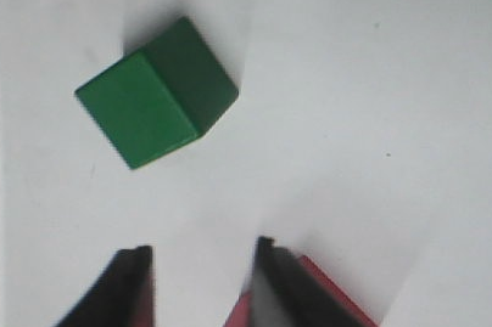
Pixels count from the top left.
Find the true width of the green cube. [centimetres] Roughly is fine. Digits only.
6

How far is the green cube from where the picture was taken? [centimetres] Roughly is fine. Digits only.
26

